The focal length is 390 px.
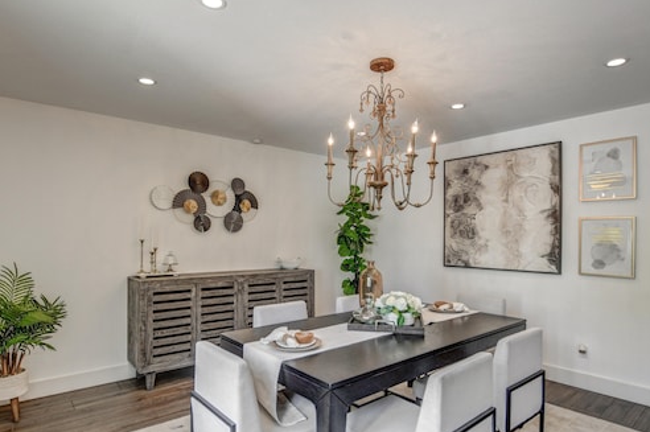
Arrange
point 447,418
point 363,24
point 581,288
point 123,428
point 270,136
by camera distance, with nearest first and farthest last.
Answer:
point 447,418 → point 363,24 → point 123,428 → point 581,288 → point 270,136

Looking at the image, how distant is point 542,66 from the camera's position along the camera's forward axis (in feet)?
8.63

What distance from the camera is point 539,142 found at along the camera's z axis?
395cm

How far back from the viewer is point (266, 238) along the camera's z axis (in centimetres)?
497

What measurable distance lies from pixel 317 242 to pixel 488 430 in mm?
3842

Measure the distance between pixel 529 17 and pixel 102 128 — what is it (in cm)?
370

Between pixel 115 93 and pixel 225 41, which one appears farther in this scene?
pixel 115 93

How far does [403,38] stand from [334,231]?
3.59 meters

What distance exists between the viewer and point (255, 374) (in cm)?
208

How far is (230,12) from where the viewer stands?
2080mm

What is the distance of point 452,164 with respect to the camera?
467 cm

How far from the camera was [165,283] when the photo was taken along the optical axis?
3.71 meters

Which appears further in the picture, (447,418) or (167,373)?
(167,373)

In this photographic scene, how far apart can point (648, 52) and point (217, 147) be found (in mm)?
3916

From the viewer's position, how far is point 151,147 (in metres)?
4.14

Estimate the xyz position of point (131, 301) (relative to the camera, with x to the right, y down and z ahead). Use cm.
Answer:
(-189, 85, 385)

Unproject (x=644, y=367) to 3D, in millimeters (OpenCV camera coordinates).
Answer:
(2776, 1322, 3232)

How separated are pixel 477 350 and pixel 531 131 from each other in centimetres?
262

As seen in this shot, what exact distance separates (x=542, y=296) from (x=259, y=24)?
3.61 metres

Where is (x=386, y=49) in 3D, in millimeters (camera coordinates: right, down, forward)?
(379, -1012, 2417)

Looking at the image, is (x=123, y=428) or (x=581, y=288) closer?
(x=123, y=428)

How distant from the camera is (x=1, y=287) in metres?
3.36

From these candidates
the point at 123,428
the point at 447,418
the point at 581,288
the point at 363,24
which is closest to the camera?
the point at 447,418
